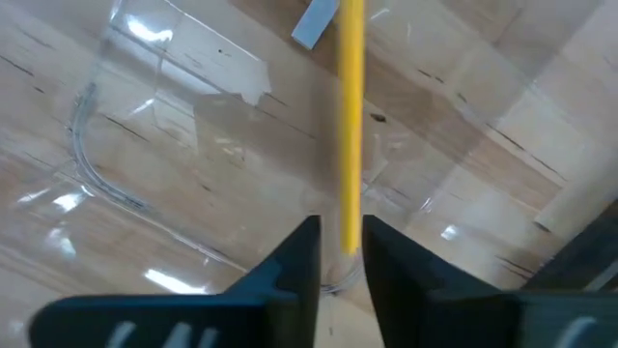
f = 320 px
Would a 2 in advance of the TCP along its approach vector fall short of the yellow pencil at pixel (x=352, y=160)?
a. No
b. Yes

a.

